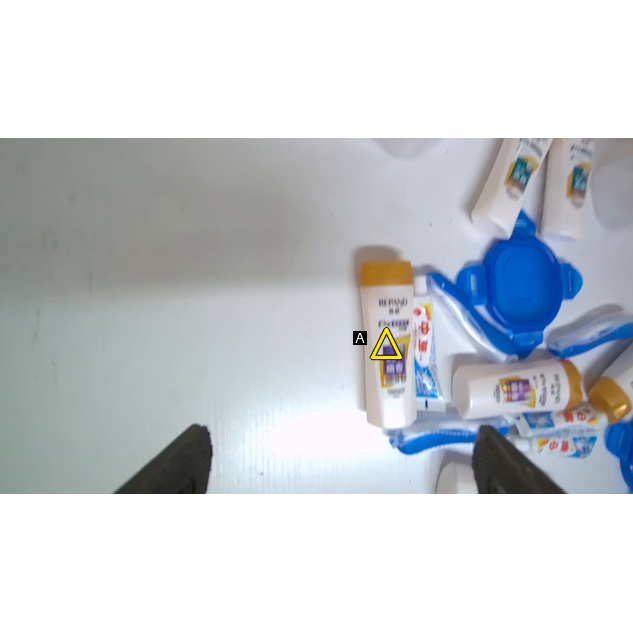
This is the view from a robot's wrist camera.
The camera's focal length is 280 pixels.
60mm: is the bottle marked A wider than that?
no
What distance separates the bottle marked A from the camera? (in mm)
about 218mm
